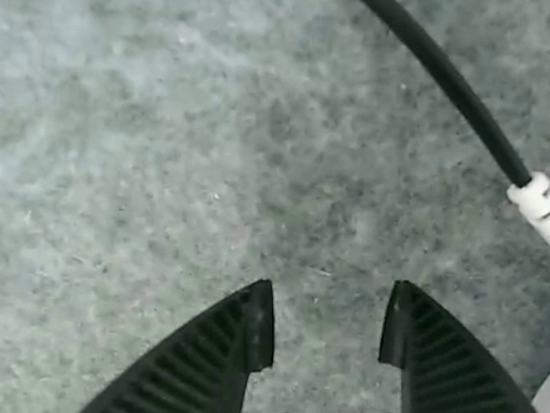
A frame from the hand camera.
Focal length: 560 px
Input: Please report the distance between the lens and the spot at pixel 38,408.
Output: Close to 14.6 cm.
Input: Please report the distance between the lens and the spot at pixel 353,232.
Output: Close to 12.5 cm.
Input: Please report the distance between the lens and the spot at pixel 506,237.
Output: Close to 12.2 cm.
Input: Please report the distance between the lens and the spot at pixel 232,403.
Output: Close to 10.0 cm.
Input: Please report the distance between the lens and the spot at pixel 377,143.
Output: Close to 11.8 cm.
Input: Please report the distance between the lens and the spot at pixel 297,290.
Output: Close to 13.0 cm.
